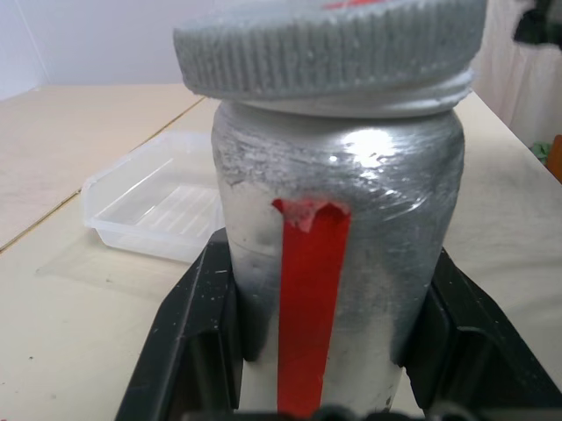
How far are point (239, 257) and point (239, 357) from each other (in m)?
0.023

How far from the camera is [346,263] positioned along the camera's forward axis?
0.057m

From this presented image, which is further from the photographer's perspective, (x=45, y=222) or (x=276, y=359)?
(x=45, y=222)

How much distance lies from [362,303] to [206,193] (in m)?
0.239

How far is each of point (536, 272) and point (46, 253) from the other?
12.26 inches

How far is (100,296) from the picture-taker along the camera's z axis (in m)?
0.199

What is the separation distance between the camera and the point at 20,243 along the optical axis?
0.248 meters

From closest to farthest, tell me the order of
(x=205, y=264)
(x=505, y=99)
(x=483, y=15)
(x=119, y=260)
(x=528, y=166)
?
(x=483, y=15)
(x=205, y=264)
(x=119, y=260)
(x=528, y=166)
(x=505, y=99)

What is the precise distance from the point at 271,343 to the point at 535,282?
188 millimetres

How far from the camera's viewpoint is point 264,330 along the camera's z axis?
68 millimetres

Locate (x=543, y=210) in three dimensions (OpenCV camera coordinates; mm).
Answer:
(187, 0, 244)

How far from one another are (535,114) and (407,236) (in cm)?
111.0

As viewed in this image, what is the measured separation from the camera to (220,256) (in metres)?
0.074

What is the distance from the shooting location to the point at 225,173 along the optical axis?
60 millimetres

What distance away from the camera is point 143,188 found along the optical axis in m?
0.283

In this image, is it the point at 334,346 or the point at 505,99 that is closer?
the point at 334,346

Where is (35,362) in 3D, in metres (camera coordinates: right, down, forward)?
(-0.117, 0.072, 0.163)

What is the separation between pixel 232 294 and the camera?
0.222ft

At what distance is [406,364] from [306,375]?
0.023 meters

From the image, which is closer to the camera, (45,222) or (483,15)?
(483,15)

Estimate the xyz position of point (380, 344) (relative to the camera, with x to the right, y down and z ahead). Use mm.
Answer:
(19, 26, 66)

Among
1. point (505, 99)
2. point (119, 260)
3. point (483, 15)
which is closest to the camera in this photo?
point (483, 15)

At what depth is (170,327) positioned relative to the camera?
60mm
